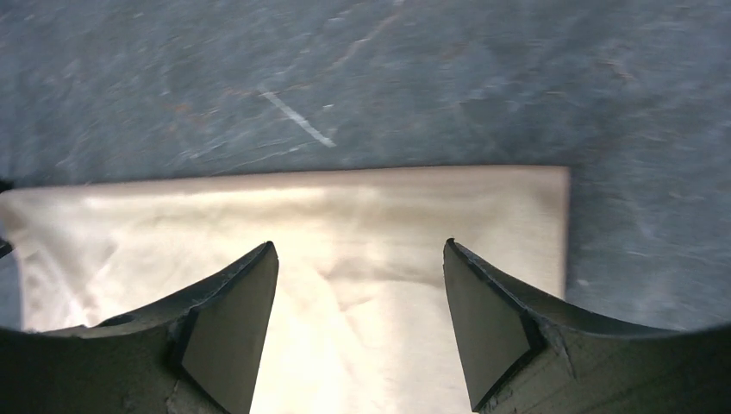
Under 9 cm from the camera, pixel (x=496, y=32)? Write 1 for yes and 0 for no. 0
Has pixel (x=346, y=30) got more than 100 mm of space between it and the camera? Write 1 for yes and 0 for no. 1
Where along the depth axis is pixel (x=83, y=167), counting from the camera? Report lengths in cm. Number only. 33.5
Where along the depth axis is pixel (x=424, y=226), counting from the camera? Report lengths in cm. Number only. 20.3
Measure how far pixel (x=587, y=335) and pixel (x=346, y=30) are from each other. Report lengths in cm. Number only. 20.8
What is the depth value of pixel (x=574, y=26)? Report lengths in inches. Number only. 6.6
